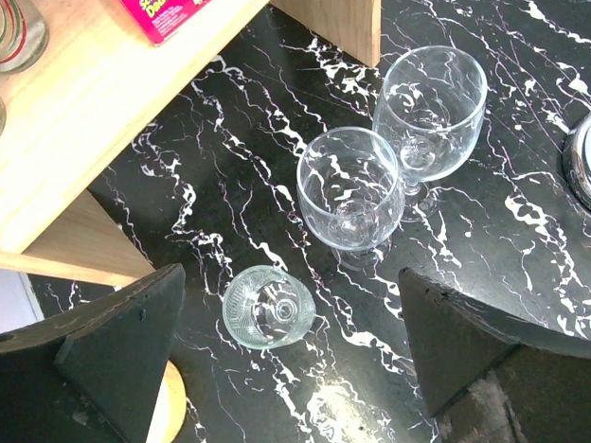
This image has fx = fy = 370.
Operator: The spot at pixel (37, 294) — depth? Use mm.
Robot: Maybe 482 millimeters.
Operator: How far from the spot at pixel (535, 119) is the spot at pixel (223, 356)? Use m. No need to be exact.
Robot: About 0.44 meters, straight-line.
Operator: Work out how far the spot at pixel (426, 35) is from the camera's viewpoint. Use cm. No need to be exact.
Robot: Looks like 47 centimeters.
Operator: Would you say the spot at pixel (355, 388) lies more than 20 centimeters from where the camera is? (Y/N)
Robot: Y
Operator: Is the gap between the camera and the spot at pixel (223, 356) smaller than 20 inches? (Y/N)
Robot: Y
